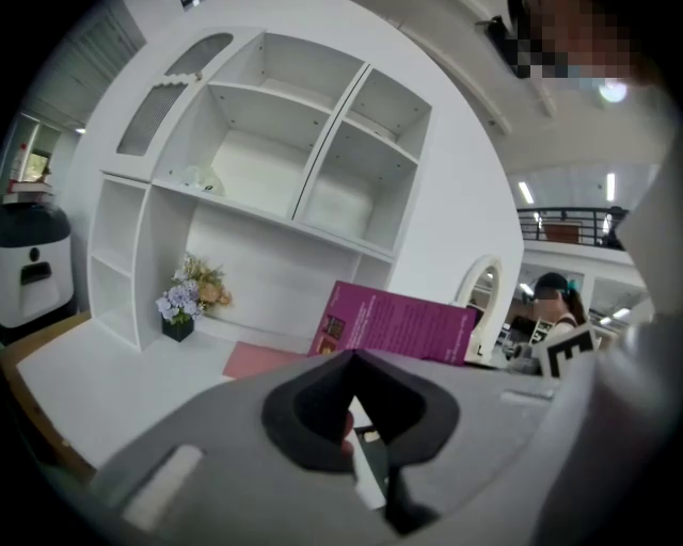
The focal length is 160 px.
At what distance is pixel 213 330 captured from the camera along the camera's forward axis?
0.533m

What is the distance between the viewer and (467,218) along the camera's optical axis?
0.821 meters

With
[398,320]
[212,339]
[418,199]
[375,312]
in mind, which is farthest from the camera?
[418,199]

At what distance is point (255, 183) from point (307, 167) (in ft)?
0.974

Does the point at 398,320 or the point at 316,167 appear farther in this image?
the point at 316,167

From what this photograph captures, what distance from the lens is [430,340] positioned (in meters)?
0.175

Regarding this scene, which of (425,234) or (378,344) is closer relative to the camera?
(378,344)

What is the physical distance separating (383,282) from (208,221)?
655 mm

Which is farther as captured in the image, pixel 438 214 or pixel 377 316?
pixel 438 214

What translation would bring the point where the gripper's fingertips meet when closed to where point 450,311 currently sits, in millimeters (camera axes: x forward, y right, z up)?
(64, 122, 4)

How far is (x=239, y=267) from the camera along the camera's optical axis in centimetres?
54.0

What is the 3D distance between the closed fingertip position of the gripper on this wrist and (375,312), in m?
0.130

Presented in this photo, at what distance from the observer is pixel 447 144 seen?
0.689 meters

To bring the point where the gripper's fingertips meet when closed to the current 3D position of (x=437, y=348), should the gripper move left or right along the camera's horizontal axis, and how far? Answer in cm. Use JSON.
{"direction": "right", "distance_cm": 10.2}

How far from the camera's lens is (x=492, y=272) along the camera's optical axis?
1.018 meters

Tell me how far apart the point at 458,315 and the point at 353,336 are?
0.495 ft

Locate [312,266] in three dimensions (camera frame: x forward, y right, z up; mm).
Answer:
(615, -128, 21)

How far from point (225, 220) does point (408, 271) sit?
31.89 inches

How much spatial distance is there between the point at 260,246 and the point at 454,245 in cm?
97.9

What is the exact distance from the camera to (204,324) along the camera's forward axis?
0.518m

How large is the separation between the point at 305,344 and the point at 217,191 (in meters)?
0.678

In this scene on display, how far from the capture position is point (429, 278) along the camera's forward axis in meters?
0.806

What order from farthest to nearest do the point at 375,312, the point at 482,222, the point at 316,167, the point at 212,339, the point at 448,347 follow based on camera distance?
the point at 482,222
the point at 212,339
the point at 316,167
the point at 375,312
the point at 448,347

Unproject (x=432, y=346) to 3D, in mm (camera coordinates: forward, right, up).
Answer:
(171, 106, -91)

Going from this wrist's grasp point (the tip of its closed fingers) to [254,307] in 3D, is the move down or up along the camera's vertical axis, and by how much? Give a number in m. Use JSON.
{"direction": "down", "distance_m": 0.090}

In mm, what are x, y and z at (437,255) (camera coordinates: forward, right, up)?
(794, 492, 87)

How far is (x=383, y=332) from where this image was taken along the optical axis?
21.6 centimetres
